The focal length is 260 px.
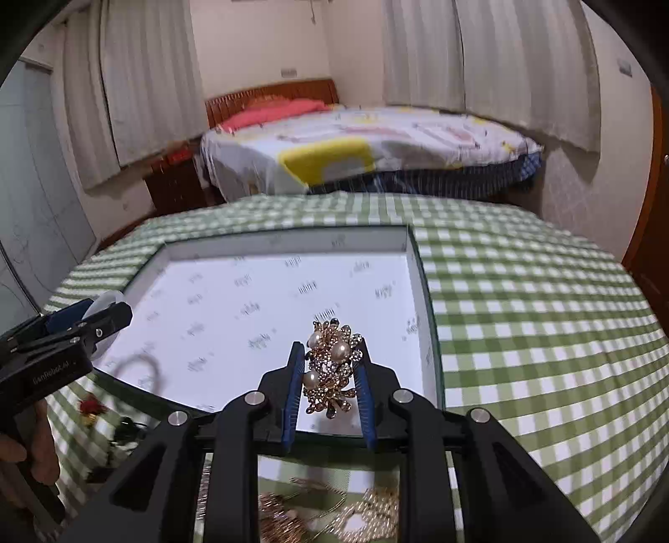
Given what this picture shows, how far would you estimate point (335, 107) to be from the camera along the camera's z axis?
2030 millimetres

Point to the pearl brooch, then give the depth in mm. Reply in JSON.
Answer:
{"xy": [333, 367], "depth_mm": 115}

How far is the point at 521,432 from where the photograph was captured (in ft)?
0.376

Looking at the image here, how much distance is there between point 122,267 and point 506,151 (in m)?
1.341

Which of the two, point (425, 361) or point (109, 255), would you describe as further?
point (109, 255)

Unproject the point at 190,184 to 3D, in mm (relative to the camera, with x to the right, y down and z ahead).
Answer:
(-1151, -858, 1818)

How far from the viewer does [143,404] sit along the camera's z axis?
16.4 centimetres

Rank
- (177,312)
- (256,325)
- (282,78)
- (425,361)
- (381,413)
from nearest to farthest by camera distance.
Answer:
1. (381,413)
2. (425,361)
3. (256,325)
4. (177,312)
5. (282,78)

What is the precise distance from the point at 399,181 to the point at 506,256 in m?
0.415

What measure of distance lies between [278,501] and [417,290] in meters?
0.190

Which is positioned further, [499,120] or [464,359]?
[499,120]

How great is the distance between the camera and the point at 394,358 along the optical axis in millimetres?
179

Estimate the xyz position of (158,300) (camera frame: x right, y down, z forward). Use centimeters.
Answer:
(-20.7, 1.7, 26.8)

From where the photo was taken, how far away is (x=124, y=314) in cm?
14.5

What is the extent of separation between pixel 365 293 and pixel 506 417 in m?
0.164

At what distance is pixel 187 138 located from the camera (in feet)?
5.851

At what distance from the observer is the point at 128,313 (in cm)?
15.1

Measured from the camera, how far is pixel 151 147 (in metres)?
1.633
